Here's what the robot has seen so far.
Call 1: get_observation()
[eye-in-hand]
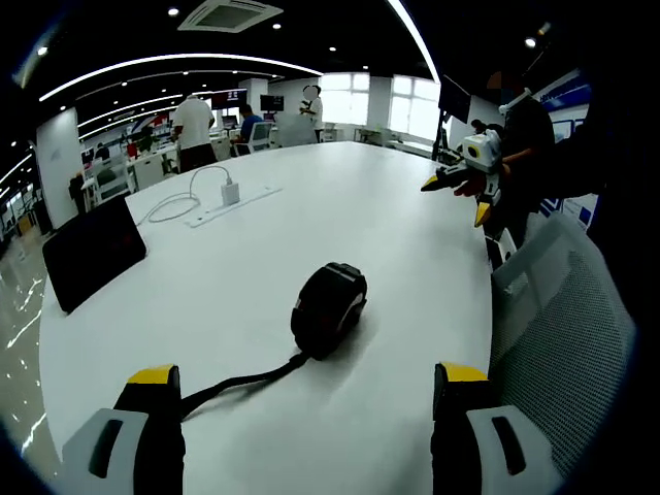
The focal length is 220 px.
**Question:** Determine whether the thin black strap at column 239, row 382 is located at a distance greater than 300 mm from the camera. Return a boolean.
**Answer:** False

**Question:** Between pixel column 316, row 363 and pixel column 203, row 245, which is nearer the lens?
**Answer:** Pixel column 316, row 363

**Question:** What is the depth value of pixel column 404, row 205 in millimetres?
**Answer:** About 559 mm

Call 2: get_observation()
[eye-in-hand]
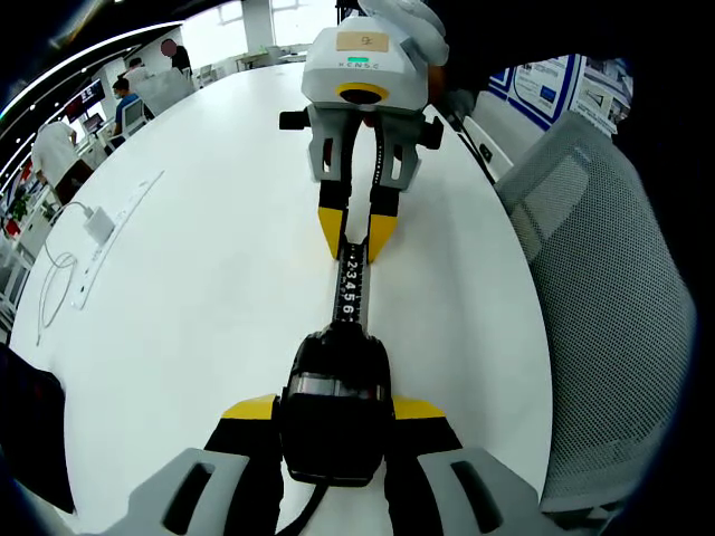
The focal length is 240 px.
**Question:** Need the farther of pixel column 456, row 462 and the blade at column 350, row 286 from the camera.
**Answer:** The blade at column 350, row 286

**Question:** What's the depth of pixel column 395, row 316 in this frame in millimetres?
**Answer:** About 186 mm

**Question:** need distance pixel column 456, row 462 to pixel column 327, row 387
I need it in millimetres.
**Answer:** About 52 mm

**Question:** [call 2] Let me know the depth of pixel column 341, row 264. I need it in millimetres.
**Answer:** About 202 mm

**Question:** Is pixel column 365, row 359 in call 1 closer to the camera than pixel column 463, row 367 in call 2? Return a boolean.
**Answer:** False

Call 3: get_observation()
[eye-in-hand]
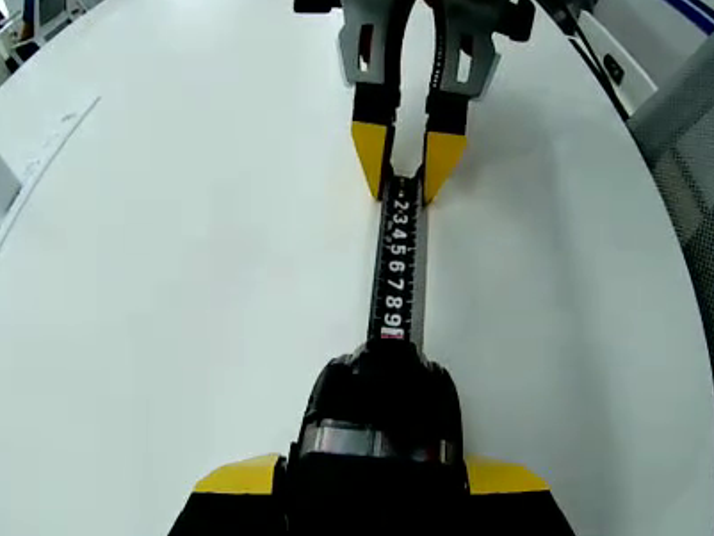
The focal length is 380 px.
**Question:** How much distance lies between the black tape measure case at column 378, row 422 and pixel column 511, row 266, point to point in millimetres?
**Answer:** About 147 mm

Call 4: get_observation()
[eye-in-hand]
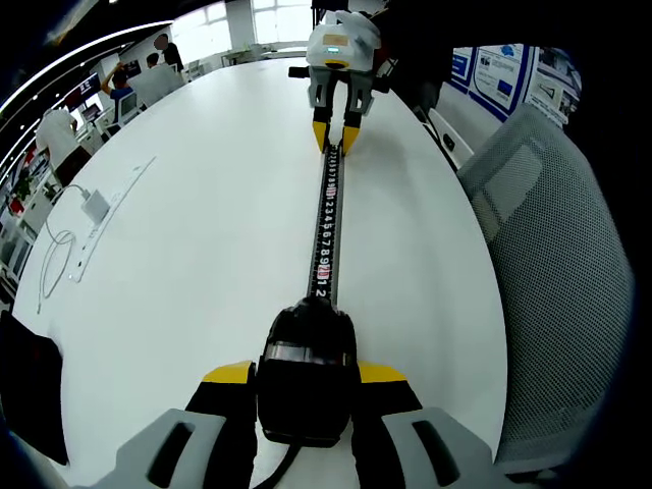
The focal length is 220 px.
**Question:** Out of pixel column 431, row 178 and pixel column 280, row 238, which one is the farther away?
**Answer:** Pixel column 431, row 178

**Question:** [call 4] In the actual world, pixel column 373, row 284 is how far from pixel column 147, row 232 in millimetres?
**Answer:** About 285 mm

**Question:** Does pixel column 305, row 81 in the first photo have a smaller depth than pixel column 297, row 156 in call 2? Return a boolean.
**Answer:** False

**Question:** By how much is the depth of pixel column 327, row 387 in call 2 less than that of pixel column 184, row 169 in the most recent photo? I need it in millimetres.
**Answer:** 214 mm

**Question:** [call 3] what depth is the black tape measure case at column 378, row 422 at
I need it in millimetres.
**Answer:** About 82 mm

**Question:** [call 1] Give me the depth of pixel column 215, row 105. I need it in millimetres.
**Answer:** About 3104 mm

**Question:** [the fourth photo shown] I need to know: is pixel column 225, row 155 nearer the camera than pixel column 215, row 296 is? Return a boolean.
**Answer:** False

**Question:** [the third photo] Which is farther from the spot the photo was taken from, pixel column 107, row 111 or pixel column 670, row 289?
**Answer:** Pixel column 107, row 111

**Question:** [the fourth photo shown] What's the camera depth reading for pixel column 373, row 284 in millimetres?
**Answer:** About 189 mm

